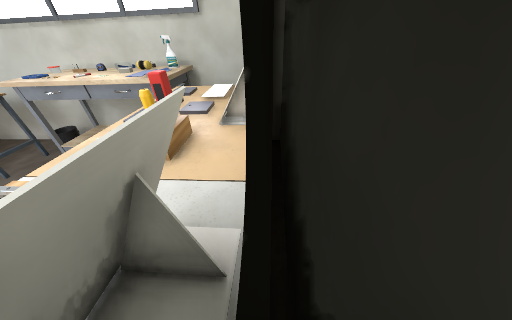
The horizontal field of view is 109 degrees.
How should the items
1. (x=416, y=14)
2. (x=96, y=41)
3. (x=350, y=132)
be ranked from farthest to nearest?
(x=96, y=41) → (x=350, y=132) → (x=416, y=14)

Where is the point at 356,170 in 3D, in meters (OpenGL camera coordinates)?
(0.116, -0.012, -0.214)

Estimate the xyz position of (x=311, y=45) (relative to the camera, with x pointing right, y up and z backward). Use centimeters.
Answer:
(14.3, 29.5, -47.7)

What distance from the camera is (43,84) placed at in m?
1.542

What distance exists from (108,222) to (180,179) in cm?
32.4

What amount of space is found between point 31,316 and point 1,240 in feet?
0.306

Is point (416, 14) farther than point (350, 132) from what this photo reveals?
No

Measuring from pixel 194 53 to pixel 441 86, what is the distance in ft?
7.250

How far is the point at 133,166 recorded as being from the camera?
168 mm

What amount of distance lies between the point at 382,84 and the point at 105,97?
82.71 inches

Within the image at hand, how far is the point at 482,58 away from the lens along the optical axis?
8.6cm

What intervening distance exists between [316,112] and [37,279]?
44.0 cm

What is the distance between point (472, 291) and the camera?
0.090 metres

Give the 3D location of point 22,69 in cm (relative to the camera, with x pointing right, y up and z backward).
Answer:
(-269.6, 104.5, -213.8)

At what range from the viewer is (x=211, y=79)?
2038 millimetres

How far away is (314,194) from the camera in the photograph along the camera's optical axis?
1.391 ft

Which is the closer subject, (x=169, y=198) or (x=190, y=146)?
(x=169, y=198)

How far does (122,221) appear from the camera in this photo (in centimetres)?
21.0

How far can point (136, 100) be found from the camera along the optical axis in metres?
2.246

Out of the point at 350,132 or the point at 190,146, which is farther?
the point at 190,146

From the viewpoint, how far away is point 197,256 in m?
0.255

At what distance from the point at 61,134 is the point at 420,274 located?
126.20 inches

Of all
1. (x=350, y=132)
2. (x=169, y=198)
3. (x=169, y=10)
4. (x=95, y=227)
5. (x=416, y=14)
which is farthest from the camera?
(x=169, y=10)
